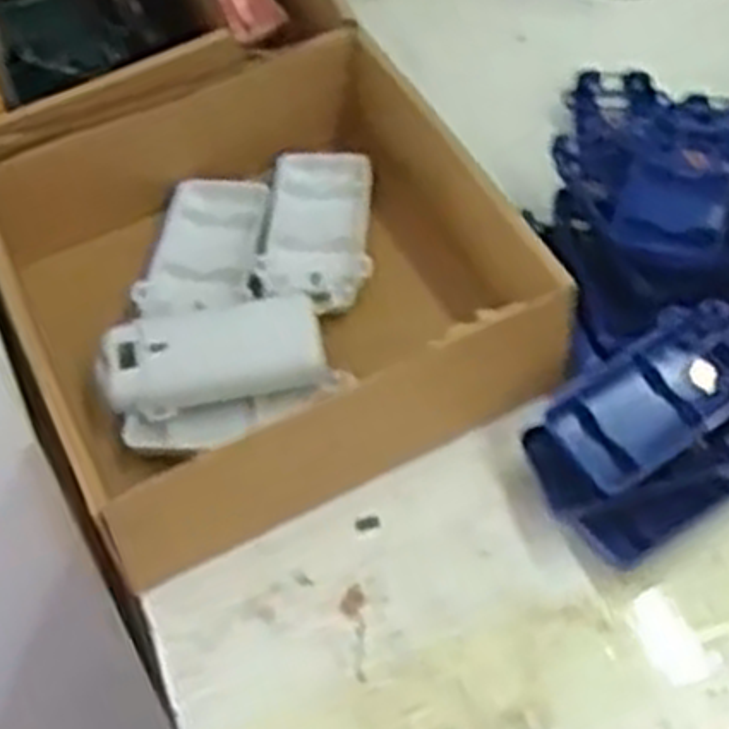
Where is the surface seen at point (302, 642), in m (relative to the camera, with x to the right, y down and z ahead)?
(-0.024, 0.105, 0.528)

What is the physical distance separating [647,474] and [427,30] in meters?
0.321

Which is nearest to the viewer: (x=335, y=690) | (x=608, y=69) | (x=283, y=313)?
(x=335, y=690)

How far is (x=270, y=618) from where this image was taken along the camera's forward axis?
1.755ft

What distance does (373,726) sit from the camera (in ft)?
1.675

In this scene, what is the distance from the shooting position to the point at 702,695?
20.06 inches

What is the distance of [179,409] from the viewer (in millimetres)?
573

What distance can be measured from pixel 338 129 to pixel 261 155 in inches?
1.62

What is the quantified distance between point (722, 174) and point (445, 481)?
18.3cm

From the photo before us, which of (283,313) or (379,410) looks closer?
(379,410)

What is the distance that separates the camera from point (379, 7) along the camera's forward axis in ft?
2.451

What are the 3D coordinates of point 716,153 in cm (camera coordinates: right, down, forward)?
(16.1, -9.6, 60.0)

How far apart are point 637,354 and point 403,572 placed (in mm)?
131

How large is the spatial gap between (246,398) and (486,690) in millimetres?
157

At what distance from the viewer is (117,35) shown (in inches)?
26.25

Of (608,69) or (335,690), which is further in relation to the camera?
(608,69)

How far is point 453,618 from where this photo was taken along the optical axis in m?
0.535

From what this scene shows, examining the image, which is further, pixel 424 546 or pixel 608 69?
pixel 608 69

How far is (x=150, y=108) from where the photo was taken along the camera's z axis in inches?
24.25

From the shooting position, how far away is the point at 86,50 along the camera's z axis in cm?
67.6

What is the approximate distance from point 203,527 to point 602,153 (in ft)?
0.841

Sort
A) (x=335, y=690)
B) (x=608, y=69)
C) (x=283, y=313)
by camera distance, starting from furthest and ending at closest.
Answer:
(x=608, y=69)
(x=283, y=313)
(x=335, y=690)

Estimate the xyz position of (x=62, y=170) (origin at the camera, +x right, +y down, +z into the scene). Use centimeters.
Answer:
(-14.0, -9.0, 61.4)
